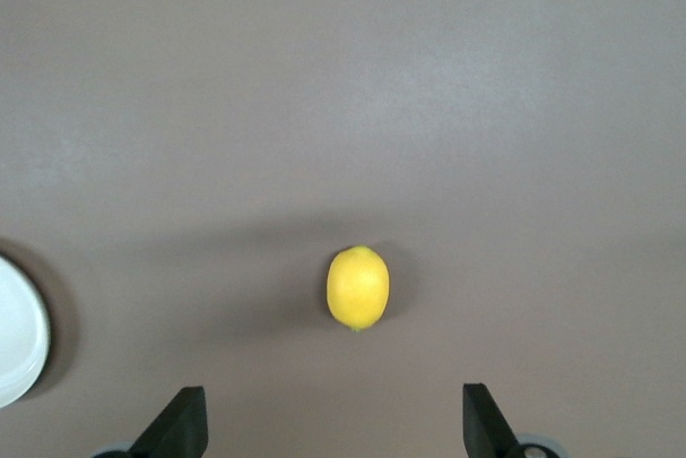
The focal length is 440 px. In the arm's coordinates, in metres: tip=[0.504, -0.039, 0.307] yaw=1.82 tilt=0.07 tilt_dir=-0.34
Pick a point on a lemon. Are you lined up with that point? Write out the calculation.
Lemon: pixel (357, 281)
Going straight down, the gripper lands at: (362, 237)
Offset right in the picture ~ -0.003 m
Offset up in the picture ~ -0.033 m
Picture right, in the arm's axes = (cos(yaw), sin(yaw)) = (cos(1.82), sin(1.82)) = (-0.247, 0.969)
Picture up, in the arm's axes = (-sin(yaw), cos(yaw)) = (-0.969, -0.247)
Move = offset right * picture right + offset up * picture up = -0.003 * (-0.247, 0.969) + (-0.033) * (-0.969, -0.247) = (0.033, 0.005) m
New position = tip + move = (0.504, -0.039) + (0.033, 0.005) = (0.537, -0.034) m
Distance to move = sqrt(0.033**2 + 0.005**2) = 0.033 m
Lined up (within 0.02 m)? 0.033 >= 0.02, so no
